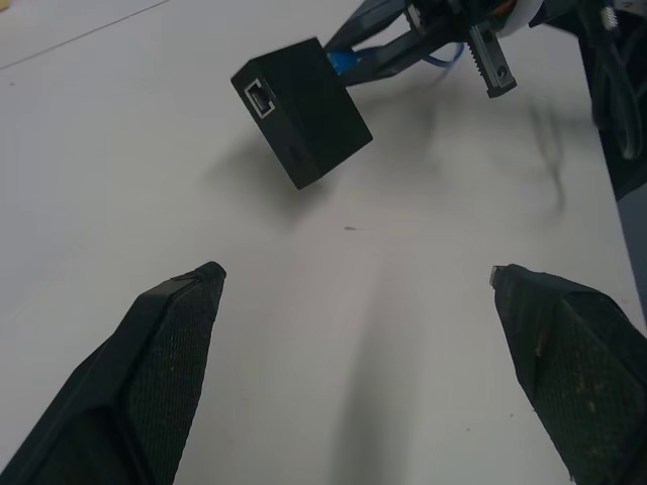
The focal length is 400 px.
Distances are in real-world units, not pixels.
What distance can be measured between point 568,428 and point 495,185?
0.21 metres

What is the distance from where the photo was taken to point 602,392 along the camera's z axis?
0.205ft

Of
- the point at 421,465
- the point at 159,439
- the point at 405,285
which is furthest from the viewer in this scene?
the point at 405,285

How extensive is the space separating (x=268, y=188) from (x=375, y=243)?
0.06 meters

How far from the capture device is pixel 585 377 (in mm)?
66

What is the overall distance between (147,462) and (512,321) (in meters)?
0.08

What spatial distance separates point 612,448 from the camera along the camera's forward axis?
0.06 metres

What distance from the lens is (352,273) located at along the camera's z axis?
19.1 cm

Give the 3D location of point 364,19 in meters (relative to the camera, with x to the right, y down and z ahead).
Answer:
(0.023, -0.128, 0.226)

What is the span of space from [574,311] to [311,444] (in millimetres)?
102

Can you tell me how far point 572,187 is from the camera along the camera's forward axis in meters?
0.28

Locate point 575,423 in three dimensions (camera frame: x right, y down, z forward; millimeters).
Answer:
(44, 31, 68)

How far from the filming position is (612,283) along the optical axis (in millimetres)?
222

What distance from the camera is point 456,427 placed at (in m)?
0.15

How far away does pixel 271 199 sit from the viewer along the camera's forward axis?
20.6cm

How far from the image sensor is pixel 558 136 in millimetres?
319

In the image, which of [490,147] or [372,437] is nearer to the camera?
[372,437]

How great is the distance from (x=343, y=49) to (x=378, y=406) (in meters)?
0.20

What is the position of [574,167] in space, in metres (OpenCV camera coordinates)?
(0.187, -0.057, 0.295)

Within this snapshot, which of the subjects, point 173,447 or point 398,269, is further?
point 398,269

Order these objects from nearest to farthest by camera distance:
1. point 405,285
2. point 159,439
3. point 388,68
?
point 159,439 → point 405,285 → point 388,68

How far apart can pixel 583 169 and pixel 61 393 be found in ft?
1.12

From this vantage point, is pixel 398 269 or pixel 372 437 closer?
pixel 372 437
